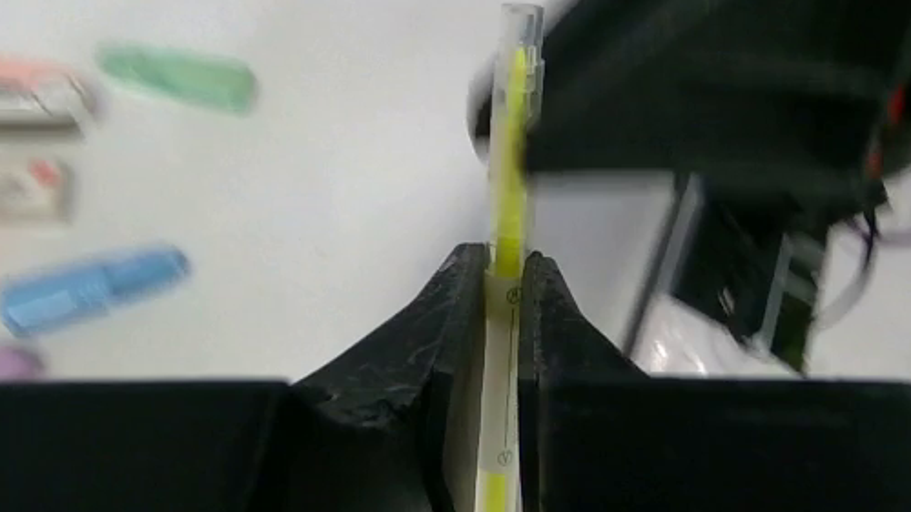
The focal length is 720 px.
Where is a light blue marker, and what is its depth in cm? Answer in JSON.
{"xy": [42, 301], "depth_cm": 35.1}
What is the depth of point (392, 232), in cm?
44.3
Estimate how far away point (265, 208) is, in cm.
42.1
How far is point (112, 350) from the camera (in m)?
0.36
